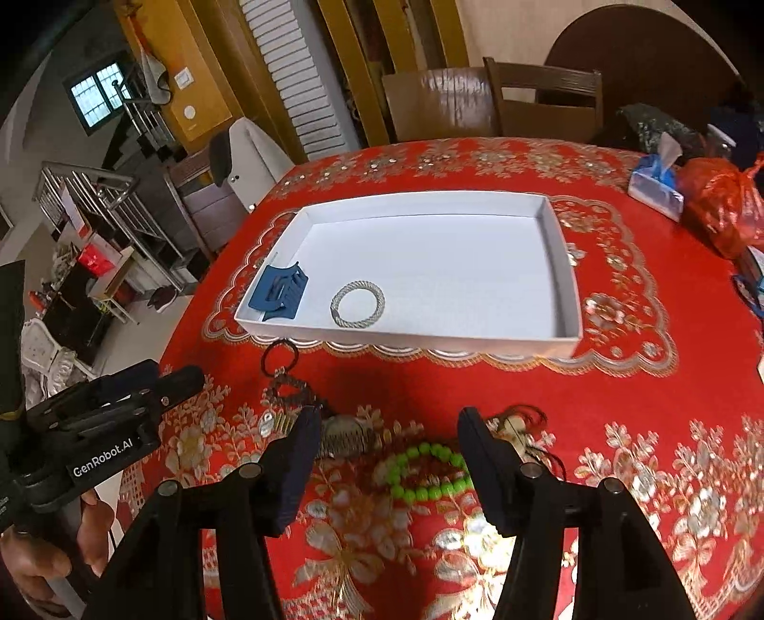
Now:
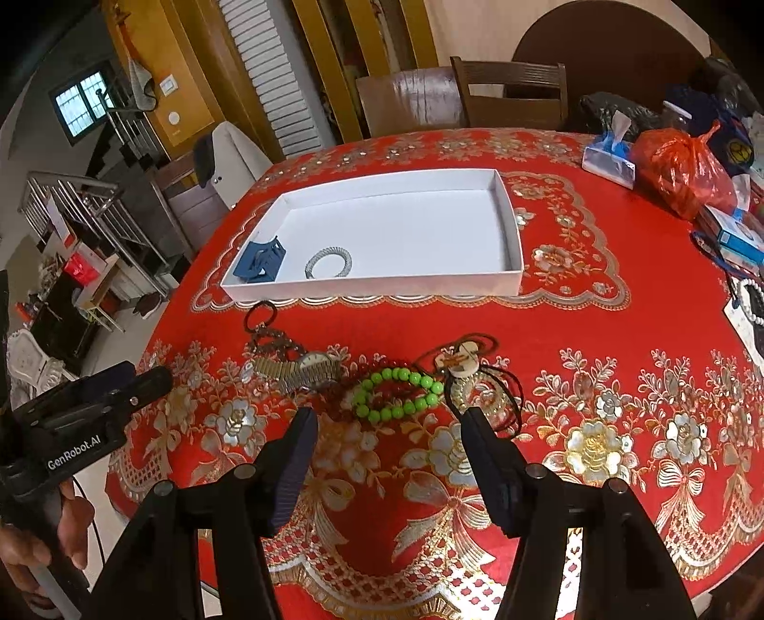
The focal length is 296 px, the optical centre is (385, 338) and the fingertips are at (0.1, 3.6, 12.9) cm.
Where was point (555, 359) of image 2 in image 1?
[600, 435]
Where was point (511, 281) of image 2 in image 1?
[566, 348]
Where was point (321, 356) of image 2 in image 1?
[351, 423]
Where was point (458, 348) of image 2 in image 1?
[504, 424]
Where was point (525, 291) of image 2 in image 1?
[576, 354]
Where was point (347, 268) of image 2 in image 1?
[380, 310]
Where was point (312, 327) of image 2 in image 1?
[339, 380]
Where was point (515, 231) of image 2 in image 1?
[570, 282]
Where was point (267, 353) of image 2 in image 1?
[288, 406]
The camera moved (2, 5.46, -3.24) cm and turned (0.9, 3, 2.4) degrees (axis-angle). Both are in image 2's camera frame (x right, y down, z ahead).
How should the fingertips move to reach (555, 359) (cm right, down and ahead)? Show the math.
In image 1: (600, 435)
Lens distortion: too large to triangulate
Depth by eye ≈ 21.6 cm
Right of the camera ≈ 14.1 cm
Down from the camera ≈ 1.7 cm
Offset = (right, down, depth) - fingertips = (14.1, 1.7, 21.6) - (0.1, 3.6, 12.9) = (14.0, -1.9, 8.7) cm
Between the fingers? no
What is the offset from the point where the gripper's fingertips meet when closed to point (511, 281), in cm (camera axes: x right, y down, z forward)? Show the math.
In image 1: (566, 348)
Lens distortion: too large to triangulate
Depth by eye ≈ 23.9 cm
Right of the camera ≈ 11.1 cm
Down from the camera ≈ -5.0 cm
Offset = (right, down, depth) - fingertips = (11.1, -5.0, 23.9) - (0.1, 3.6, 12.9) = (11.0, -8.6, 11.0) cm
Between the fingers? no
